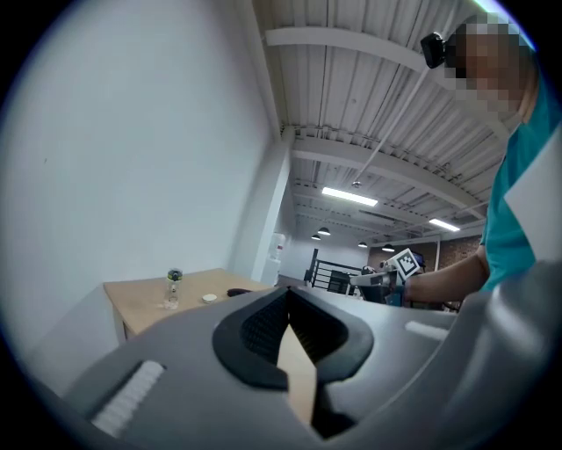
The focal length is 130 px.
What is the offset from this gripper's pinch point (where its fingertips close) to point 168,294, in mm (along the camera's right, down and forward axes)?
(-451, 225, 273)

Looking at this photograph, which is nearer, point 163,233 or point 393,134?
point 163,233

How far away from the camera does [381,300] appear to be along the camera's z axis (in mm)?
287

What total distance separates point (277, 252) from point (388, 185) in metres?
2.75

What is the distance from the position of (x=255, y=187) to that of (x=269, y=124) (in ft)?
2.74

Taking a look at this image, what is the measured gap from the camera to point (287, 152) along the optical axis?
1742 mm

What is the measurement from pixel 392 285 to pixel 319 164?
2.70 metres

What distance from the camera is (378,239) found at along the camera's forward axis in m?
4.59

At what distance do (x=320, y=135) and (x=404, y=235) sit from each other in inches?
202.95

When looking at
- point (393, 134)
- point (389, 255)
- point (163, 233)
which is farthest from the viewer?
point (389, 255)

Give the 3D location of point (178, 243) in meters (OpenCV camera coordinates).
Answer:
(-0.630, 0.121, 0.683)

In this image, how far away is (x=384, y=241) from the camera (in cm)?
457.1

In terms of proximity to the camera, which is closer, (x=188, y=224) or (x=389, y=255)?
(x=188, y=224)

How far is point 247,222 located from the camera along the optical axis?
1.55 meters

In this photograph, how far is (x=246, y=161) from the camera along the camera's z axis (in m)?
1.22

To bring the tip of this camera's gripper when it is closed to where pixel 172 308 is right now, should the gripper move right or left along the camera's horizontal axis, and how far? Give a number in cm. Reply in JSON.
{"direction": "left", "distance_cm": 44.6}

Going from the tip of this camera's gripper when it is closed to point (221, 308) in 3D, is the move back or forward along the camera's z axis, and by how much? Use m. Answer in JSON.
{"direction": "back", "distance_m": 0.041}

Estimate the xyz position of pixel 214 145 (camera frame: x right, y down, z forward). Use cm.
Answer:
(-46.0, -52.7, 77.0)

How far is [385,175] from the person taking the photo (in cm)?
172.3

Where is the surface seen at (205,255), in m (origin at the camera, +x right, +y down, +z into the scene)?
(-0.613, 0.258, 0.963)

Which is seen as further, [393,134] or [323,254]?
[323,254]

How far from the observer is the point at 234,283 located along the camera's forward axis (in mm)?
926

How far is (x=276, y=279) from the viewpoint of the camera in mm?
2090

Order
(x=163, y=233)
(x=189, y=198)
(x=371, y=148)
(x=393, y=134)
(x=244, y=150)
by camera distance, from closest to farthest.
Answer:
1. (x=163, y=233)
2. (x=189, y=198)
3. (x=244, y=150)
4. (x=393, y=134)
5. (x=371, y=148)

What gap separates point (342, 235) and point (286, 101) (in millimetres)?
4354

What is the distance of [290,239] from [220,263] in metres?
3.53

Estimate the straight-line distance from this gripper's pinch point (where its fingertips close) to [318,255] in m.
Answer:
4.74
